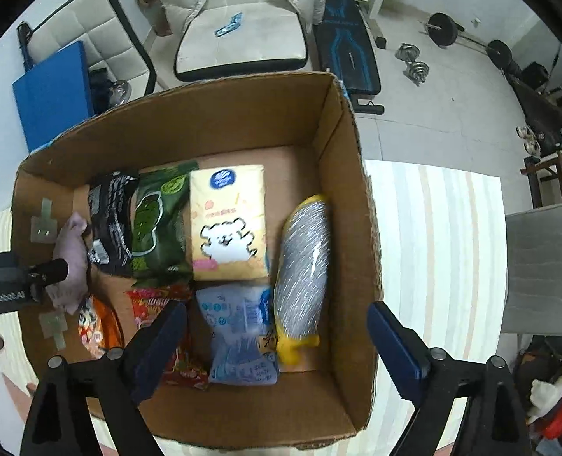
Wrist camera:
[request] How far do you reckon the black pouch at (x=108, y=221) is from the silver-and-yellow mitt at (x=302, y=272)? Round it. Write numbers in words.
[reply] Nineteen centimetres.
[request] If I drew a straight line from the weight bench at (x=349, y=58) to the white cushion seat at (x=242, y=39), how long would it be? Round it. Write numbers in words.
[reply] Fifty-five centimetres.
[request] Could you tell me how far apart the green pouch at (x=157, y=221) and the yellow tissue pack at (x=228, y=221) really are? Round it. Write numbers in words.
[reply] Six centimetres.
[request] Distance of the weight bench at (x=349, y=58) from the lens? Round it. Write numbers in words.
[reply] Eighty-five centimetres.
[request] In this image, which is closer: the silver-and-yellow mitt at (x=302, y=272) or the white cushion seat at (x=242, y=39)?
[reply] The silver-and-yellow mitt.
